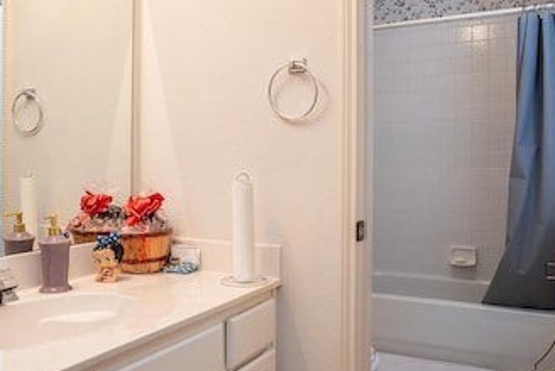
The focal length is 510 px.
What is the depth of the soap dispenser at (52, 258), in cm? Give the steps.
Edges: (54, 214), (54, 293)
Actual span ≈ 21.5 cm
Span in the image = 293 - 214 = 79 px
Distance = focal length * actual span / span in the image = 510 * 21.5 / 79 = 138.8 cm
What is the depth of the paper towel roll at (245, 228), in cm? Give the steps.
Edges: (242, 173), (244, 283)
Actual span ≈ 32.1 cm
Span in the image = sqrt((244 - 242)^2 + (283 - 173)^2) = 110 px
Distance = focal length * actual span / span in the image = 510 * 32.1 / 110 = 148.8 cm
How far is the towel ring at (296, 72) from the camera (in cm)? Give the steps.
Edges: (293, 58), (293, 124)
Actual span ≈ 19.9 cm
Span in the image = 124 - 58 = 66 px
Distance = focal length * actual span / span in the image = 510 * 19.9 / 66 = 153.8 cm
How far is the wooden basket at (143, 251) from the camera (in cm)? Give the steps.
Edges: (121, 242), (172, 242)
Actual span ≈ 16.0 cm
Span in the image = 172 - 121 = 51 px
Distance = focal length * actual span / span in the image = 510 * 16.0 / 51 = 160.0 cm
